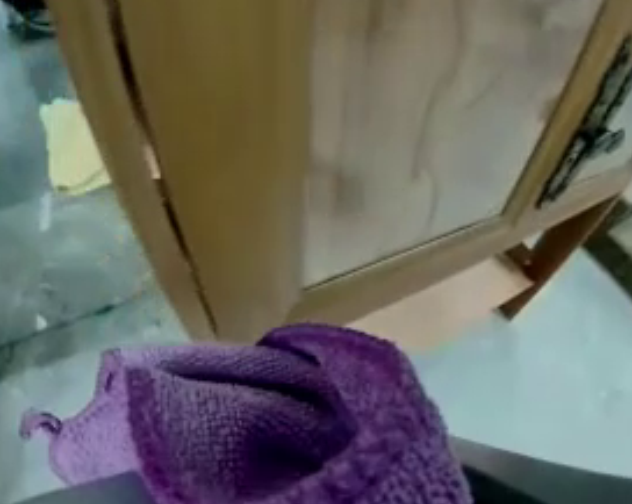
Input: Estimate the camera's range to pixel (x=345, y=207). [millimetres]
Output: 166 millimetres
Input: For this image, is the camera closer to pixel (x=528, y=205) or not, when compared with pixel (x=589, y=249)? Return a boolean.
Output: true
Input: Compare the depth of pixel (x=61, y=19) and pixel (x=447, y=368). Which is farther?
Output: pixel (x=447, y=368)
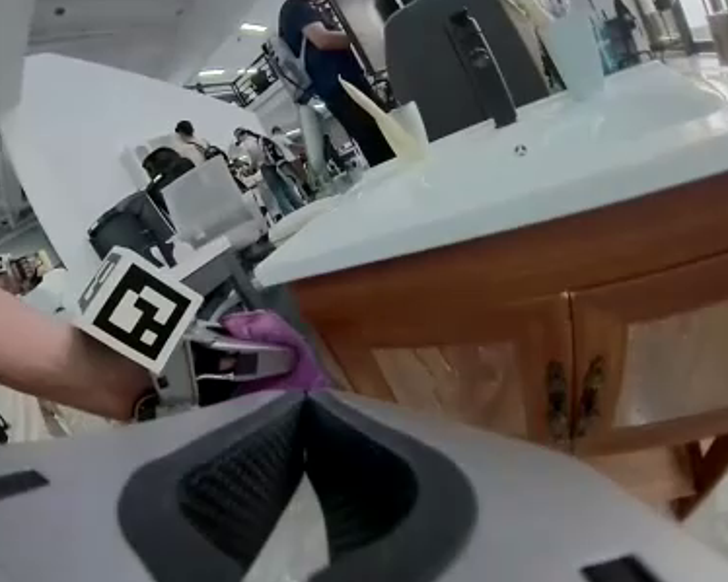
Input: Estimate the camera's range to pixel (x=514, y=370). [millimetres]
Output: 307 millimetres
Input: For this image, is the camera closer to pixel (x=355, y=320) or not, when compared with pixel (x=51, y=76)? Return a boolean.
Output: true
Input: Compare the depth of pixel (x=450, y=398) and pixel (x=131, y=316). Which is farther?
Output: pixel (x=450, y=398)
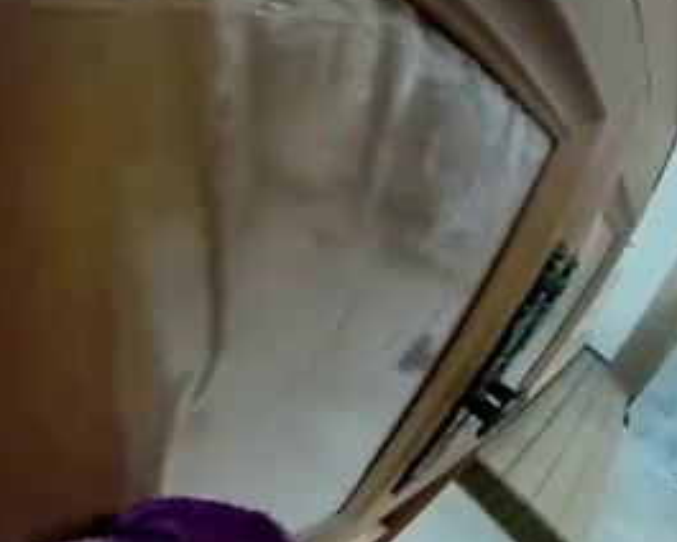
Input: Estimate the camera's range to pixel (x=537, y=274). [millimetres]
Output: 156 millimetres
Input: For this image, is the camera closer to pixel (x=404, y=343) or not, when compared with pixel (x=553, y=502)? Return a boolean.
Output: true
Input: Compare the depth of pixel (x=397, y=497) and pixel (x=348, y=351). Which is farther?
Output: pixel (x=397, y=497)
